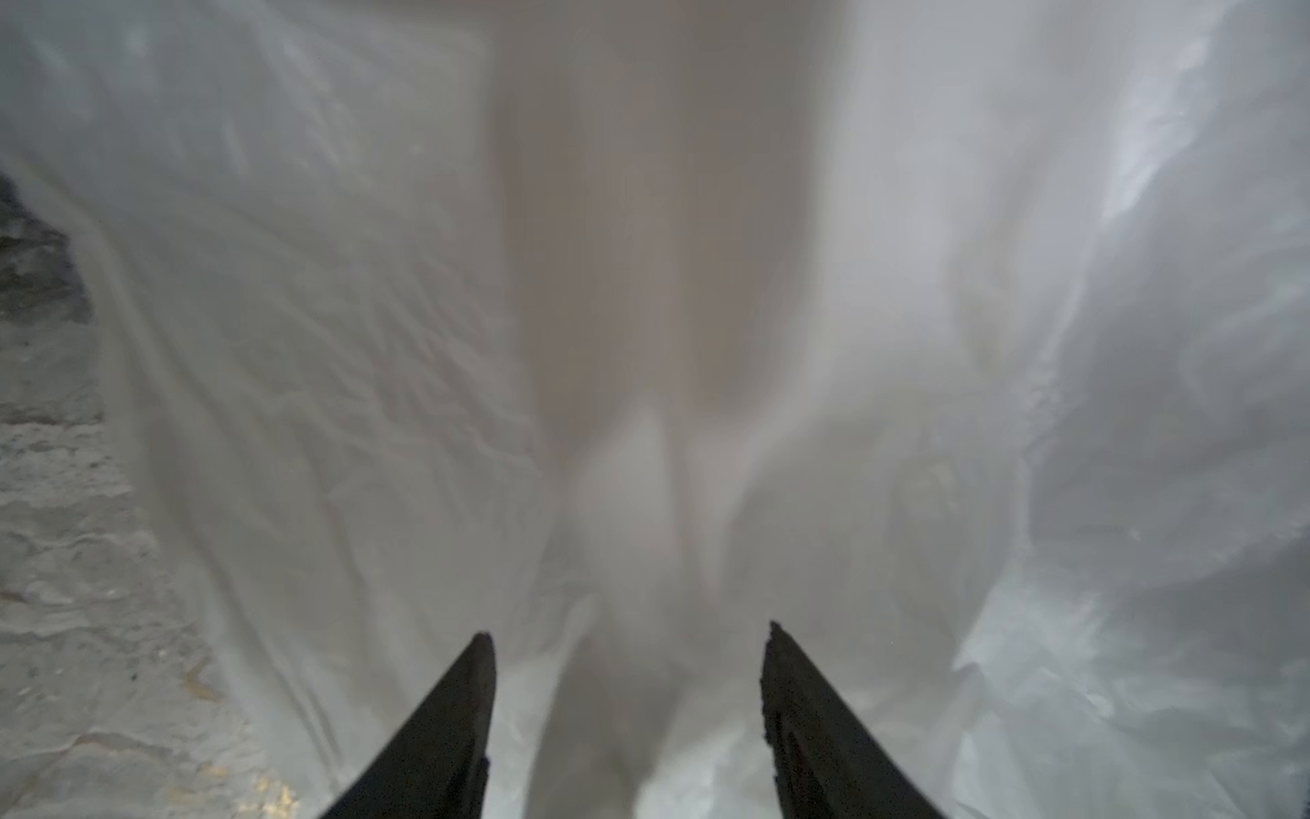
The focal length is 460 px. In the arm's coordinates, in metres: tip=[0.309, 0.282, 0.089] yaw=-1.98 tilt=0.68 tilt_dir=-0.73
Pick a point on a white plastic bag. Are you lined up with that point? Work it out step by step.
White plastic bag: pixel (293, 356)
Going straight down, the gripper lands at: (572, 579)
Gap right in the image ~ -0.098 m
Gap up in the image ~ 0.074 m
Image right, in the arm's axes = (cos(yaw), sin(yaw)) = (cos(-1.98), sin(-1.98)) = (-0.398, -0.917)
Image up, in the arm's axes = (-sin(yaw), cos(yaw)) = (0.917, -0.398)
Move = gap right * image right + gap up * image up = -0.098 * (-0.398, -0.917) + 0.074 * (0.917, -0.398) = (0.107, 0.060) m
Goal = tip + move = (0.309, 0.282) + (0.107, 0.060) = (0.416, 0.342) m
Distance to move = sqrt(0.107**2 + 0.060**2) = 0.123 m
Lined up (within 0.02 m)? 0.123 >= 0.02, so no
